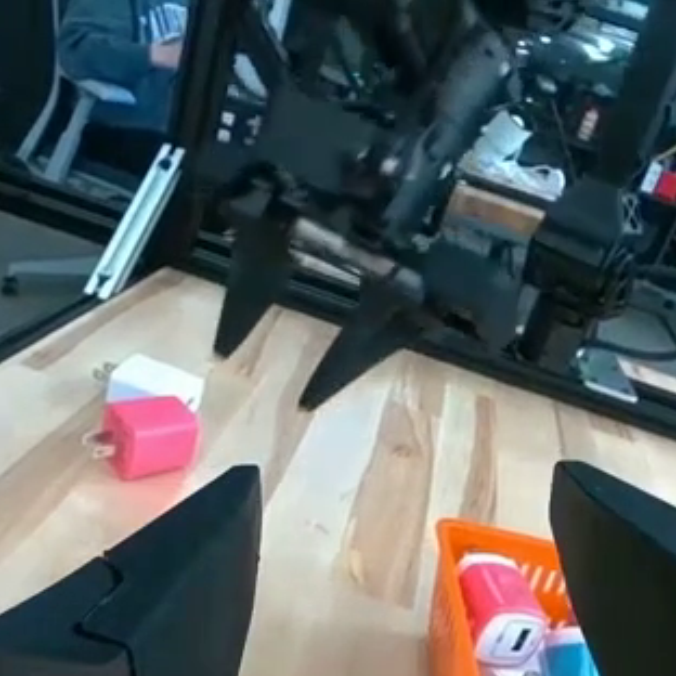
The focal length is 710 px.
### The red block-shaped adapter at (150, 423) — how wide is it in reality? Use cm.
5.0 centimetres.

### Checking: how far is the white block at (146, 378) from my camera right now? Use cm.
42.1 centimetres.

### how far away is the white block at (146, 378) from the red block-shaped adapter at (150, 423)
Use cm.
6.4 centimetres.

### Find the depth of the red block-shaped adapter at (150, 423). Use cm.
36.4 centimetres.

